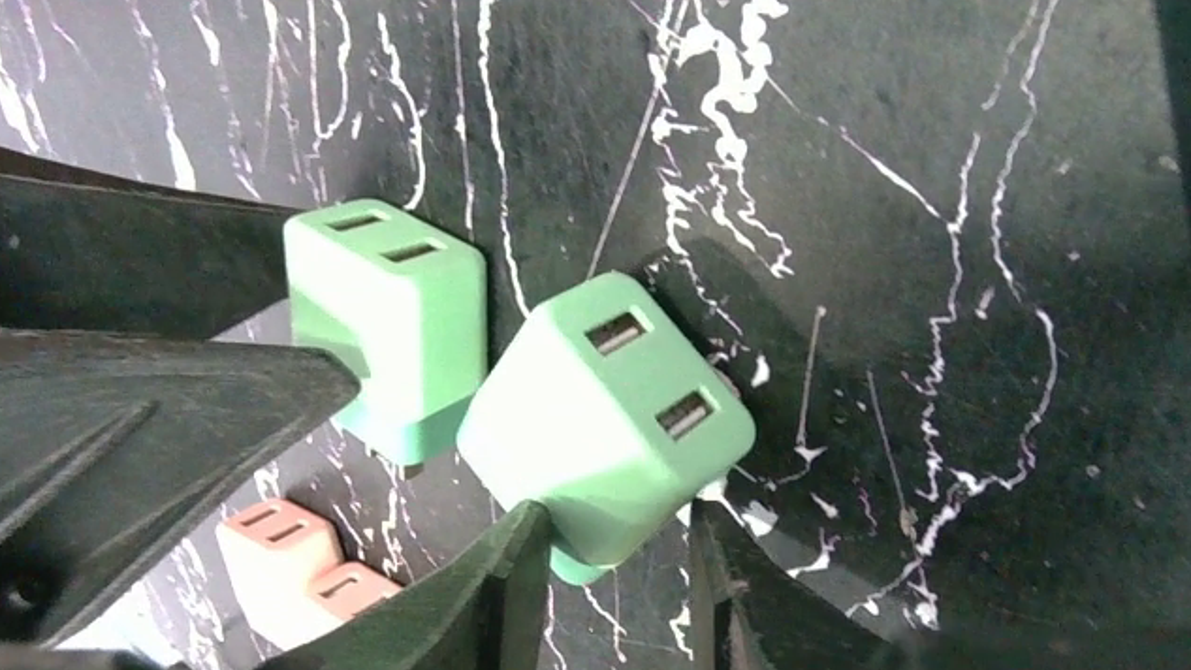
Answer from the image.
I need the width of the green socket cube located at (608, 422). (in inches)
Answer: Approximately 1.8 inches
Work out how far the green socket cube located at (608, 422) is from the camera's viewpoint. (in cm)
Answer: Approximately 13.2 centimeters
